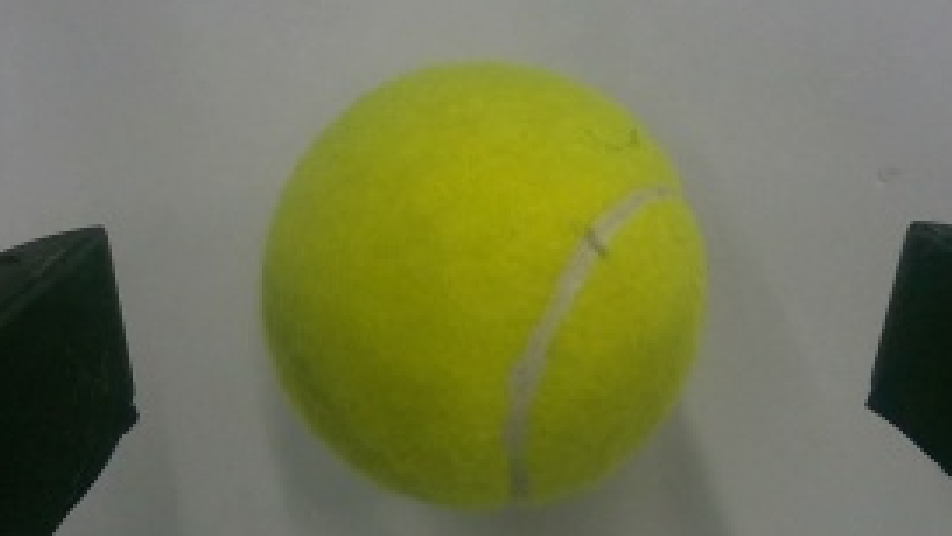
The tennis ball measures 5.9 centimeters across.
